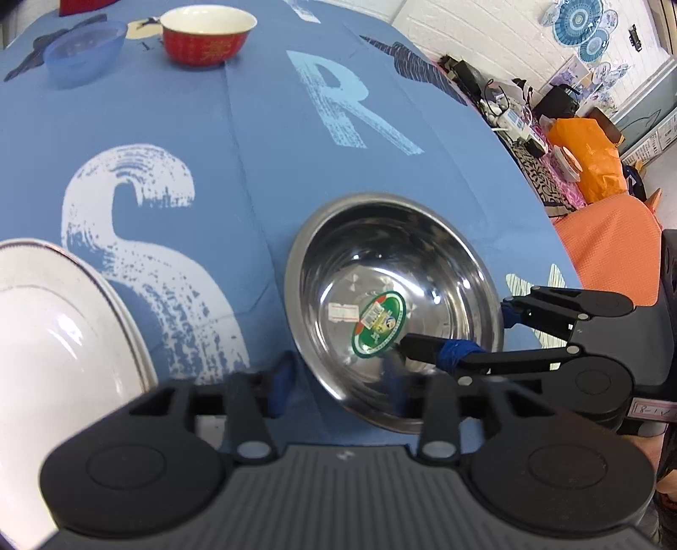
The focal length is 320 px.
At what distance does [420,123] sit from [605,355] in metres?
0.36

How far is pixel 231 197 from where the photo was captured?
0.21 m

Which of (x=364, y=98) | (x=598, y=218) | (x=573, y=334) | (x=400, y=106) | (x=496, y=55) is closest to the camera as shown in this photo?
(x=573, y=334)

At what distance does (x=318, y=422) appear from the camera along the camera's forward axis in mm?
169

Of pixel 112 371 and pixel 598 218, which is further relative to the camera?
pixel 598 218

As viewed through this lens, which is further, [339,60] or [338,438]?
[339,60]

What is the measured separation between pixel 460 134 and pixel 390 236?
310mm

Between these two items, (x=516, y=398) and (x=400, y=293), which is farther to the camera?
(x=400, y=293)

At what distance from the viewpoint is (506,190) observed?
1.305ft

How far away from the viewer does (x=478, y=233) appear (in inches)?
12.41

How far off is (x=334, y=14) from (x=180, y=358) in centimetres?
72.6

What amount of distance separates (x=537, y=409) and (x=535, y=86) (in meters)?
1.51

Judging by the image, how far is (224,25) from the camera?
0.26 meters

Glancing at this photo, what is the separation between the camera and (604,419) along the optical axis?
0.299ft

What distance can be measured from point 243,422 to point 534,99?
1594 mm

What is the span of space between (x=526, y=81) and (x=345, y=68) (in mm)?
1076

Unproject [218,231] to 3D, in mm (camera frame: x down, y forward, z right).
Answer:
(-33, 193, -86)

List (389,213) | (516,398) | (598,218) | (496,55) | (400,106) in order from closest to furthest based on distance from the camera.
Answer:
(516,398) → (389,213) → (400,106) → (598,218) → (496,55)

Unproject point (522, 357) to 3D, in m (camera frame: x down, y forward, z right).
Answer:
(0.039, 0.140, 0.088)

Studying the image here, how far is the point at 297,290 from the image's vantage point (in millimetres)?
143

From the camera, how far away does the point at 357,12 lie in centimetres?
58.0

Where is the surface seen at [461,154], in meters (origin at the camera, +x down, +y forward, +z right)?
(-0.171, 0.383, 0.151)

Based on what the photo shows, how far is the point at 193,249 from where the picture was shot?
0.18 metres
